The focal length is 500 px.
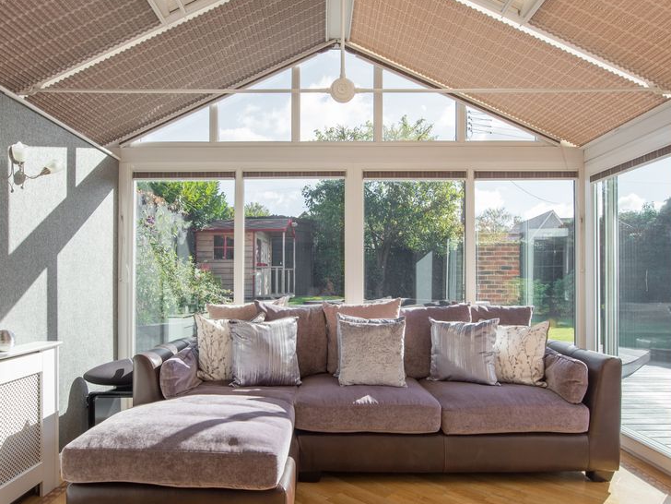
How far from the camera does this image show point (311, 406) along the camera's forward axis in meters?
2.83

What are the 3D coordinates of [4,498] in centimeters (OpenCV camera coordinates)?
(-159, 119, 227)

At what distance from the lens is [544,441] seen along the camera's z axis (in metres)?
2.86

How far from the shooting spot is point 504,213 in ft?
14.5

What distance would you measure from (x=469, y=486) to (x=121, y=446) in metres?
1.89

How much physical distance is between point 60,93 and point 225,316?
5.88 feet

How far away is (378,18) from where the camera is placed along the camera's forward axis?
3.76 m

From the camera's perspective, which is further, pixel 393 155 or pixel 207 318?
pixel 393 155

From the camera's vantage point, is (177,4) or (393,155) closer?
(177,4)

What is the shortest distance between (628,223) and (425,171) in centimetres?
159

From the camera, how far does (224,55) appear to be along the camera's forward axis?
3742 millimetres

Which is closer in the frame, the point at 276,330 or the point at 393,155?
the point at 276,330

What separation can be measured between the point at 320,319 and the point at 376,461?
110 cm

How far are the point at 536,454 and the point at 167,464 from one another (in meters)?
2.06

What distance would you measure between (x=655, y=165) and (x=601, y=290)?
3.62 feet

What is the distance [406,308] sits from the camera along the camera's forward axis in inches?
146

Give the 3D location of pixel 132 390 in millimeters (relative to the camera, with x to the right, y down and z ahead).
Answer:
(-1371, 938, 3247)

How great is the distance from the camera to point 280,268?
437 centimetres

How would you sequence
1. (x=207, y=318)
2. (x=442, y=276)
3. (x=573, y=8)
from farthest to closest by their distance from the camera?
(x=442, y=276) → (x=207, y=318) → (x=573, y=8)

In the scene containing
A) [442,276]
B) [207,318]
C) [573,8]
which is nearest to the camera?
[573,8]

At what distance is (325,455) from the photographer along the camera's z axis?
2.80 metres

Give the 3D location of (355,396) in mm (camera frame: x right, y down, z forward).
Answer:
(113, 858, 2903)

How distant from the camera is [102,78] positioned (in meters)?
3.26
